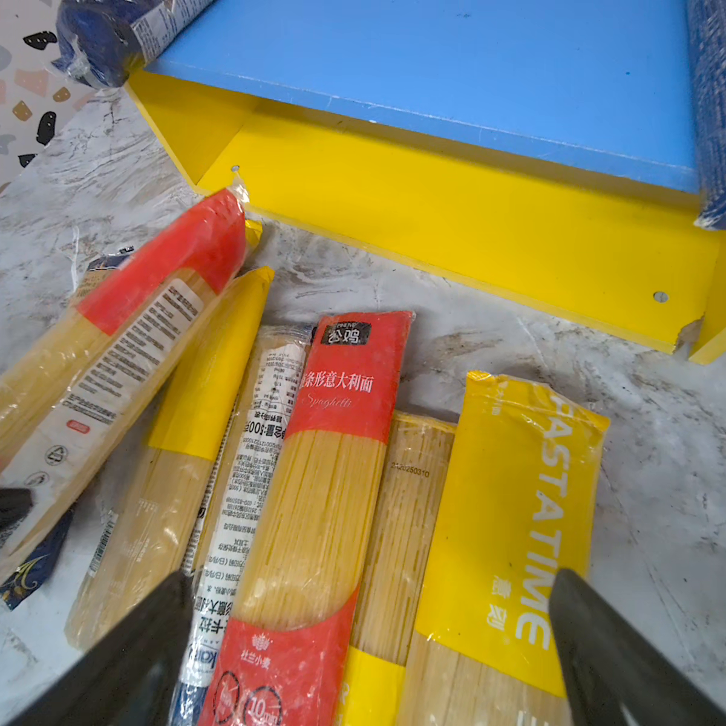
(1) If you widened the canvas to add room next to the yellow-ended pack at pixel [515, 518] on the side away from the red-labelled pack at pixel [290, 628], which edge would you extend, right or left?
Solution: Right.
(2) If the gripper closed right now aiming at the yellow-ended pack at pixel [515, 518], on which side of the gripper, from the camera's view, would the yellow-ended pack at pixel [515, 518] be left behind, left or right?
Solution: Right.
